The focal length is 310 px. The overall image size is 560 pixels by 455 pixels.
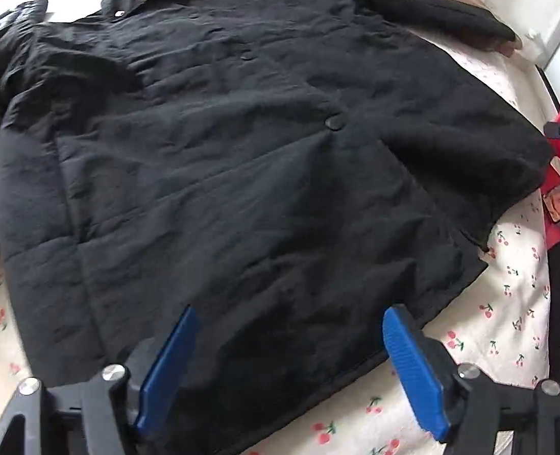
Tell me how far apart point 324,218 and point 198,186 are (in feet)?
0.298

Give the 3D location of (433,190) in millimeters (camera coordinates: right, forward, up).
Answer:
(129, 243, 32)

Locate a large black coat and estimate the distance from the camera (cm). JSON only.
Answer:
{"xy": [250, 153], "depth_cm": 23.8}

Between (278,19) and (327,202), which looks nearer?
(327,202)

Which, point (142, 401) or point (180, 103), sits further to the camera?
point (180, 103)

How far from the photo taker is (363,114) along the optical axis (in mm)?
272

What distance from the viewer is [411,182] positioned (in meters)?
0.234

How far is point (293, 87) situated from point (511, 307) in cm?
28.6

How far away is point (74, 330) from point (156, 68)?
0.276 m

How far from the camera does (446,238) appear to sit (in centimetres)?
20.9

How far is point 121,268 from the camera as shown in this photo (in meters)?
0.173

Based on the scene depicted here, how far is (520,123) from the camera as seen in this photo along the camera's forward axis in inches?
11.87

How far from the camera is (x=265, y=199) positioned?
0.215m

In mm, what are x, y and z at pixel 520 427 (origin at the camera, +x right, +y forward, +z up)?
(64, 52, -54)

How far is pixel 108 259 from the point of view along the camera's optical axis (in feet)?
0.573

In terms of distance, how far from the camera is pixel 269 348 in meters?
0.160

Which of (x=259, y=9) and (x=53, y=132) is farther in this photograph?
(x=259, y=9)

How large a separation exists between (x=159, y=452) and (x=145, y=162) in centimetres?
19.7

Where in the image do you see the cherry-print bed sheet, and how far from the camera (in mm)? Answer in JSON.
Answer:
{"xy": [404, 449], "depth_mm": 144}
